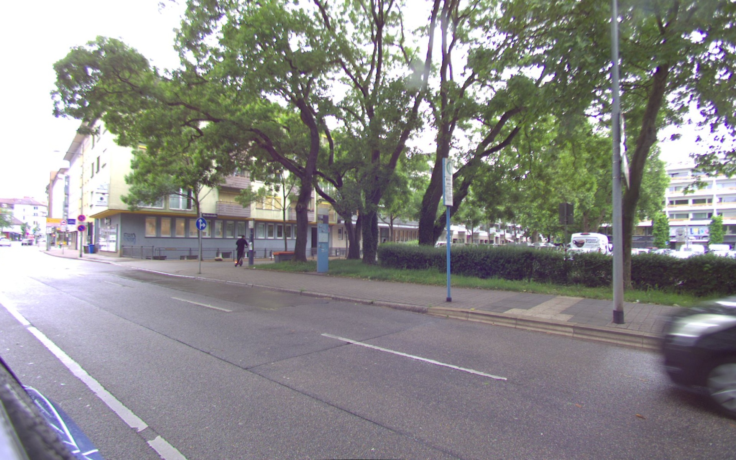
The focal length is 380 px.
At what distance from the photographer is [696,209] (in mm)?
78660

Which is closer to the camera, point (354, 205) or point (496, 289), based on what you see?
point (496, 289)

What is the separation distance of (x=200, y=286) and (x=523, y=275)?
11419mm

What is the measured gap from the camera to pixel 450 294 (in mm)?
10406

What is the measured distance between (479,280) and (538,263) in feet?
8.91

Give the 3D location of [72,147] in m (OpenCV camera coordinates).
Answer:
(-43.33, -11.75, 57.20)

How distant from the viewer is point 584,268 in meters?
12.2

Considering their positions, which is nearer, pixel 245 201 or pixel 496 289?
pixel 496 289

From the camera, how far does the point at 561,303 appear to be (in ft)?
28.8

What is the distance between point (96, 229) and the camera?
139 ft

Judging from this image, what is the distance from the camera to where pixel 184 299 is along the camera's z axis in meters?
10.1

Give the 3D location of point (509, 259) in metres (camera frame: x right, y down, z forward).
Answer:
(5.30, 1.08, 13.75)

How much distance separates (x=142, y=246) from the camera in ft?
109

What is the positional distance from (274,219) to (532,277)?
3357 centimetres

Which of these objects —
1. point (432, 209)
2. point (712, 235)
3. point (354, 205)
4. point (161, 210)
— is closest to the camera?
point (354, 205)

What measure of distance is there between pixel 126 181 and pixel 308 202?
20050 mm

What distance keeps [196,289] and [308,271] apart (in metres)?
5.75

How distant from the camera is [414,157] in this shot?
75.7ft

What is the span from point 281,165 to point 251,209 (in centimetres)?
1856

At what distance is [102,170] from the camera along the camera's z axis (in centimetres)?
3366

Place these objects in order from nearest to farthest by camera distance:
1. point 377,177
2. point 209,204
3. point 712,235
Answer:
point 377,177 < point 209,204 < point 712,235

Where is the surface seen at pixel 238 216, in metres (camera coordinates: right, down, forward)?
(-12.55, -1.27, 38.85)

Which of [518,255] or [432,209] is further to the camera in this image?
[432,209]
